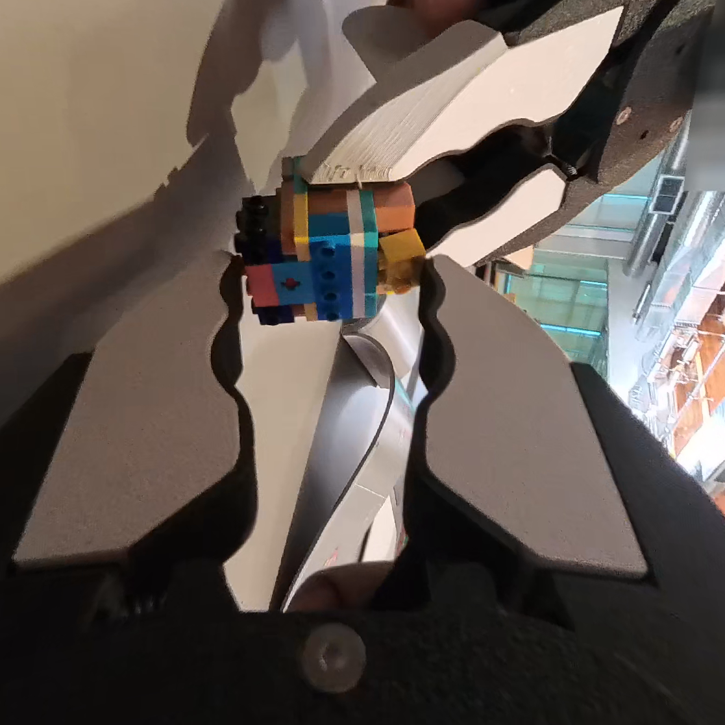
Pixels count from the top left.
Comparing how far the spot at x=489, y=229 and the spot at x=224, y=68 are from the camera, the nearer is the spot at x=224, y=68.
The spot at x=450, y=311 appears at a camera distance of 0.11 m.
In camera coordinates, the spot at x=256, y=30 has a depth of 0.15 m.
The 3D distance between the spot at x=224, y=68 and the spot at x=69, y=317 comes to 0.09 m.
